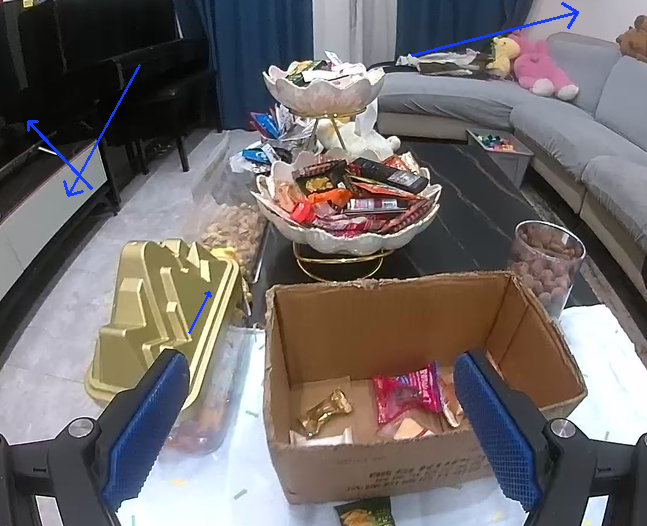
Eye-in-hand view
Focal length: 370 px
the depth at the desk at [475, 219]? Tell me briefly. About 683 mm.
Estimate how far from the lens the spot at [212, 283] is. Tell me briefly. Approximately 371 mm.
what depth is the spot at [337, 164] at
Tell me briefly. About 592 mm from the camera.
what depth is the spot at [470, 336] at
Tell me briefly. Close to 366 mm.
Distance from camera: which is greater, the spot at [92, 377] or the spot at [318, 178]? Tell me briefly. Farther: the spot at [318, 178]
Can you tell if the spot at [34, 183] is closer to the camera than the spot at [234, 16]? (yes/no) Yes.
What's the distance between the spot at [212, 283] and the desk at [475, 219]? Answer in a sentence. My estimate is 533 mm.
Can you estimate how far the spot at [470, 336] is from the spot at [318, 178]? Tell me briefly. Straight line: 359 mm.
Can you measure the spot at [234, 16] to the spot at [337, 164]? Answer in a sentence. I'd say 2166 mm.
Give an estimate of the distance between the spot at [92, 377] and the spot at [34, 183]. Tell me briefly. Close to 1208 mm.
